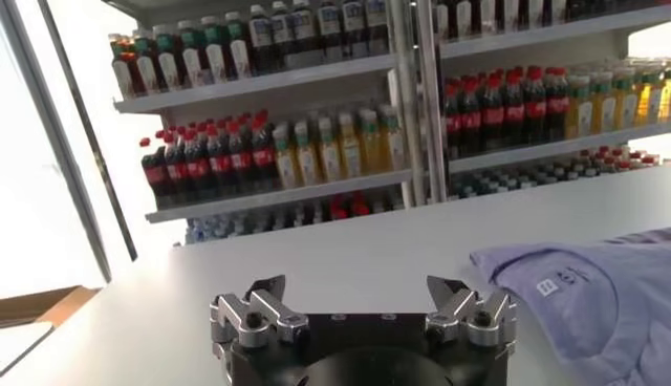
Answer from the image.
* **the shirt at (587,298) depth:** 284 mm
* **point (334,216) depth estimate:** 1194 mm
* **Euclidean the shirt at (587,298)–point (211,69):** 1091 mm
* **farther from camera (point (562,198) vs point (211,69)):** point (211,69)
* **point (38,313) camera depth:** 1838 mm
